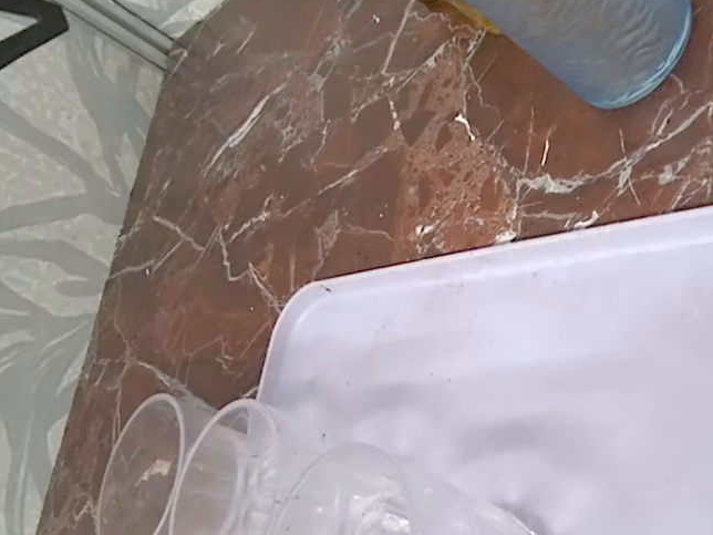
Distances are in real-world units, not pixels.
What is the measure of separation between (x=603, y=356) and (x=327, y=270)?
24.0cm

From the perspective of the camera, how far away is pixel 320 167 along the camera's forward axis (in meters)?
0.570

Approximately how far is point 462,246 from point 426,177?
6.6cm

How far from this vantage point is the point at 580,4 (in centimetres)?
30.7

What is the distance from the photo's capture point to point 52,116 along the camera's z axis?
3.014 ft

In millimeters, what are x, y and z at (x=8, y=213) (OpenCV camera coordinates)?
(-355, -47, 873)

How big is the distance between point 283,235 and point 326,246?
60 mm

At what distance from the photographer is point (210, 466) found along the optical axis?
368 millimetres

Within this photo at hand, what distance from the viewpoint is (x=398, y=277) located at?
1.424 ft

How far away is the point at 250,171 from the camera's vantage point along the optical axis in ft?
2.167

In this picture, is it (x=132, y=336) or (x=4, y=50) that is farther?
(x=132, y=336)

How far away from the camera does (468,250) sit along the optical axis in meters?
0.407

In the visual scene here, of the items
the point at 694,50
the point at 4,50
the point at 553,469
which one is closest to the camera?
the point at 553,469

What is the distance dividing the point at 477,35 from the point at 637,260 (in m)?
0.211

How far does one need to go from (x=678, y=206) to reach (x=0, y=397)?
0.732m

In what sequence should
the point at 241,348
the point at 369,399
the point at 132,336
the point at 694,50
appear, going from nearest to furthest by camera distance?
1. the point at 694,50
2. the point at 369,399
3. the point at 241,348
4. the point at 132,336

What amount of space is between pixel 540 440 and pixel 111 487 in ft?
0.786

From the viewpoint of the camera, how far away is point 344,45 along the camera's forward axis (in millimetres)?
605

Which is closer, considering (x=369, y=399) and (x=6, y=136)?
(x=369, y=399)

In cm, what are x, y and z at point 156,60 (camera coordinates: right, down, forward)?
(-22.9, -22.7, 98.7)

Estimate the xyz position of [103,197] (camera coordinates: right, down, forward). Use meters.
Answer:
(-0.279, -0.068, 0.934)

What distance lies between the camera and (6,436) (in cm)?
82.5

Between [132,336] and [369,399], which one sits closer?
[369,399]
